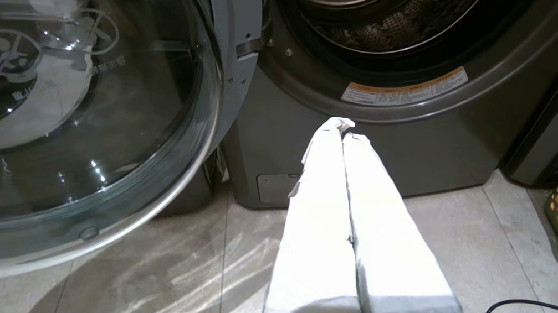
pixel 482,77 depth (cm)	61
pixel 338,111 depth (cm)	63
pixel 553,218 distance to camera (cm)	77
